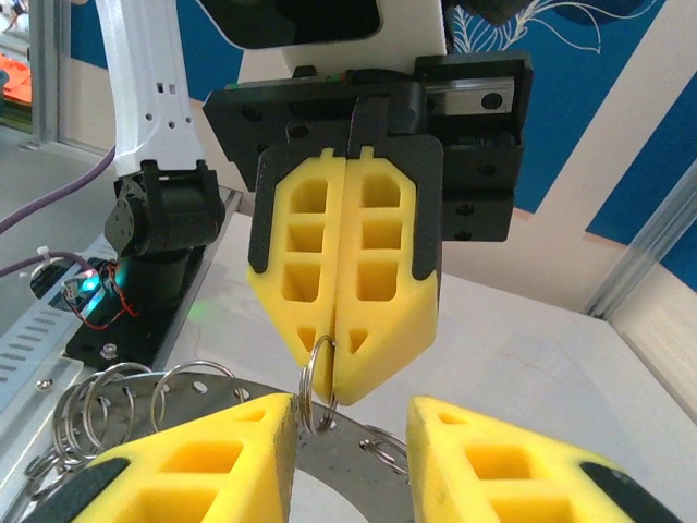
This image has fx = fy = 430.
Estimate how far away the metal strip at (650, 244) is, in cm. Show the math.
Real span ≈ 5.7 cm
Endpoints: (637, 235), (664, 255)
Span in pixels = √((664 − 637)² + (255 − 235)²) = 34 px
Depth = focal length × real span / span in pixels = 430 × 5.7 / 34 = 72.1 cm
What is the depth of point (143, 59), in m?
0.334
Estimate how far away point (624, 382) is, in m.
0.627
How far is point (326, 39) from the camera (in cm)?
11.8
